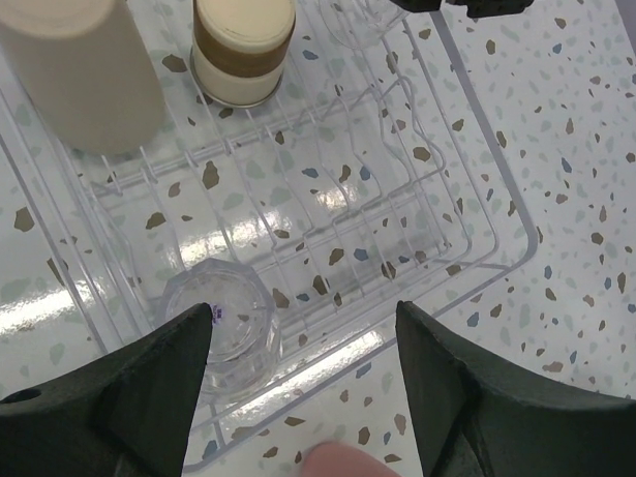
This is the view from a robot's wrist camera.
Distance of the surface at (x=146, y=290) from the lens?

32.6 cm

Which is farther out, the surface at (x=543, y=62) or the surface at (x=109, y=241)?

the surface at (x=543, y=62)

Tell me how far into the scene the surface at (x=198, y=335) sits, measured from the camera.

13.0 cm

Can you tell how far the surface at (x=132, y=399) is from the camera?

8.5 cm

Of the surface at (x=284, y=85) and the surface at (x=625, y=97), which sits deeper in the scene?

the surface at (x=625, y=97)

Say how far the surface at (x=146, y=290) is from the surface at (x=132, y=399).

26.0 cm

